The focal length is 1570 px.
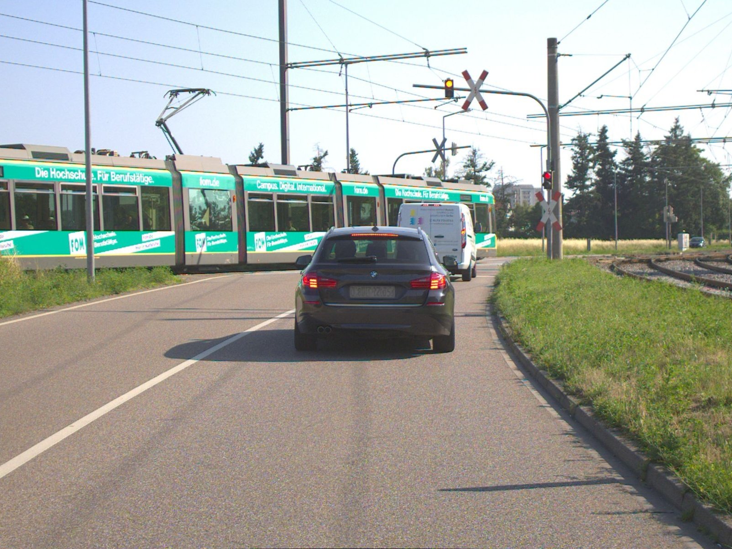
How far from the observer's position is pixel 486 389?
14.3m

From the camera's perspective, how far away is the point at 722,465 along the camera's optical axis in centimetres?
879

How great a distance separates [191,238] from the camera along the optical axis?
1768 inches

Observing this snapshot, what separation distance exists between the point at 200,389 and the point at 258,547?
673cm

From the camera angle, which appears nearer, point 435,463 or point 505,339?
point 435,463

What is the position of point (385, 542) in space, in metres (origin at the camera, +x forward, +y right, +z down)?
(7.47, 0.09, 1.27)

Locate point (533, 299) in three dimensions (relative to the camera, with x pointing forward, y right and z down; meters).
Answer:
(25.07, 2.68, 0.40)

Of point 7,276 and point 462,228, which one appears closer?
point 7,276

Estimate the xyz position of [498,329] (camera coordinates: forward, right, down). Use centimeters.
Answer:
(2222, 187, 77)

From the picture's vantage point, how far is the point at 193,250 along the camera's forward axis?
148 feet

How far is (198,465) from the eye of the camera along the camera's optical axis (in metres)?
9.71

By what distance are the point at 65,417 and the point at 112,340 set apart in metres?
7.37

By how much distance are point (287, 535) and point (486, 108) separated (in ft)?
135

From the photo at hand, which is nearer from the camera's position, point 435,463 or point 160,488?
point 160,488

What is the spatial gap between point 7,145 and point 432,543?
3248 centimetres

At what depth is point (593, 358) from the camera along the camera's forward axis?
14857 mm

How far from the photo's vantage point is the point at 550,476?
9.47 metres

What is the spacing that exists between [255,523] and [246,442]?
2.86 m

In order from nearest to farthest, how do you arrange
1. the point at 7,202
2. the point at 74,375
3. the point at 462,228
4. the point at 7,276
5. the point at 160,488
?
1. the point at 160,488
2. the point at 74,375
3. the point at 7,276
4. the point at 462,228
5. the point at 7,202

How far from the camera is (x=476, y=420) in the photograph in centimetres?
1215

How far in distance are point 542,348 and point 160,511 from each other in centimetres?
949

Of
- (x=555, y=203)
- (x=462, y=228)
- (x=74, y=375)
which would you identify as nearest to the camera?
(x=74, y=375)

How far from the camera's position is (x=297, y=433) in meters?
11.3
